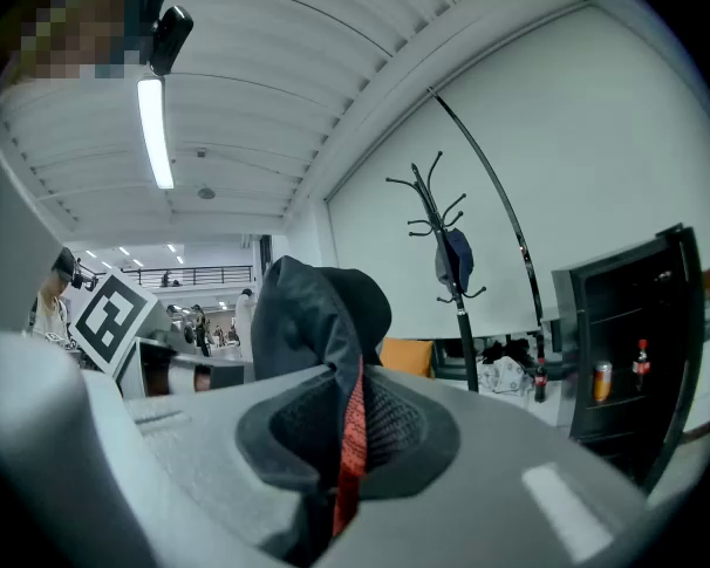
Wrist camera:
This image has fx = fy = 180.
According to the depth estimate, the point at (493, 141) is 0.709m from the camera.
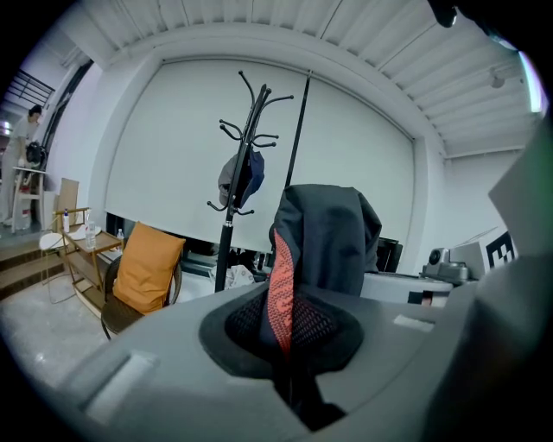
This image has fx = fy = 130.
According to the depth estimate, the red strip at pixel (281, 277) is 0.085m from the camera.
